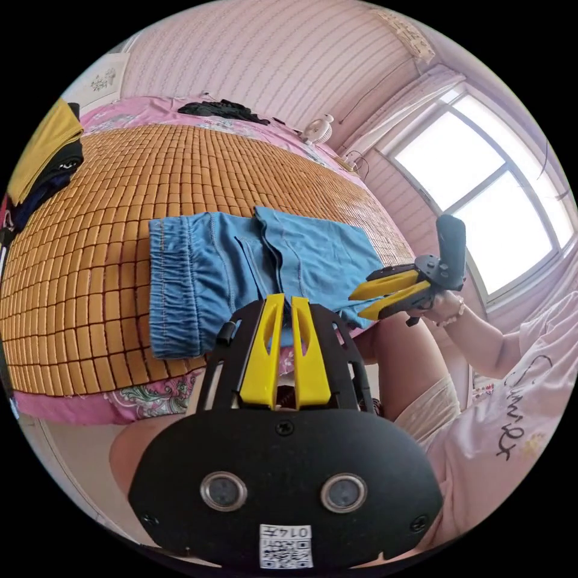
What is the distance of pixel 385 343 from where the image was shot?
0.440 meters

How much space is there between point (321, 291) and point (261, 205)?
254mm

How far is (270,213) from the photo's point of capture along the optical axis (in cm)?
32.1

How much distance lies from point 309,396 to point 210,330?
0.142m

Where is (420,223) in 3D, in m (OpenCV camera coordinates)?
(1.388, -0.771, 1.422)

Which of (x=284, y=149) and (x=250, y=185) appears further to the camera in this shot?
(x=284, y=149)

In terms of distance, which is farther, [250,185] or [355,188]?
[355,188]

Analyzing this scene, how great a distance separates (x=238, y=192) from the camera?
357mm

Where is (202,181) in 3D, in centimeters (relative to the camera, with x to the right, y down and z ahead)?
(-20.7, -26.5, 31.1)

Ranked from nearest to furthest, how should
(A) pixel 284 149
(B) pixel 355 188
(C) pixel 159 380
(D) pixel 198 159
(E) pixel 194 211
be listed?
(C) pixel 159 380, (E) pixel 194 211, (D) pixel 198 159, (A) pixel 284 149, (B) pixel 355 188

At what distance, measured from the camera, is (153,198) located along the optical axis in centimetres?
22.8

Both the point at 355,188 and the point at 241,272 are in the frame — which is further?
the point at 355,188

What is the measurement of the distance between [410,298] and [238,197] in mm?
397

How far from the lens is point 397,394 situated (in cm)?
32.0

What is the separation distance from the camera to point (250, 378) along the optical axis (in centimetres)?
6.7

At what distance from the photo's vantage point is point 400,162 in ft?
4.806

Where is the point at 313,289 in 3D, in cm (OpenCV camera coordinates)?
(4.2, -1.2, 32.4)

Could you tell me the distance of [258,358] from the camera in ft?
0.248

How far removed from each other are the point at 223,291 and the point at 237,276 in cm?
3.4

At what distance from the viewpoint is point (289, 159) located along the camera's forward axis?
2.128ft

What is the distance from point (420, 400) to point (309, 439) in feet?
1.291

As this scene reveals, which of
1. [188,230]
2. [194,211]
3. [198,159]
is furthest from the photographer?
[198,159]

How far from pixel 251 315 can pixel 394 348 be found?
454mm
